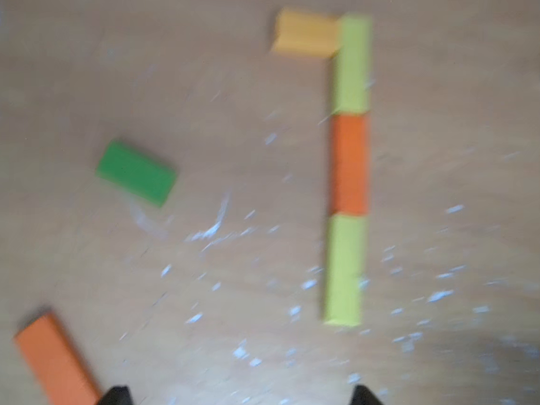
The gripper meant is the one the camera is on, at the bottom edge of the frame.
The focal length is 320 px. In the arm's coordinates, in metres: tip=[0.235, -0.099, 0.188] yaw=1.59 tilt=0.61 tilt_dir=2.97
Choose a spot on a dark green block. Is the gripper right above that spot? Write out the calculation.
Dark green block: at (136, 172)
Where the gripper would land: (204, 314)
Gap right in the picture ≈ -0.058 m
Gap up in the picture ≈ 0.112 m
Picture right, in the arm's axes = (cos(yaw), sin(yaw)) = (cos(1.59), sin(1.59)) = (-0.019, 1.000)
Picture up, in the arm's axes = (-sin(yaw), cos(yaw)) = (-1.000, -0.019)
Move = gap right × picture right + gap up × picture up = -0.058 × (-0.019, 1.000) + 0.112 × (-1.000, -0.019) = (-0.111, -0.060) m
Goal = tip + move = (0.235, -0.099) + (-0.111, -0.060) = (0.124, -0.159) m
Distance to move = √((-0.111)² + (-0.060)²) = 0.126 m
Lined up (within 0.02 m)? 0.126 ≥ 0.02, so no
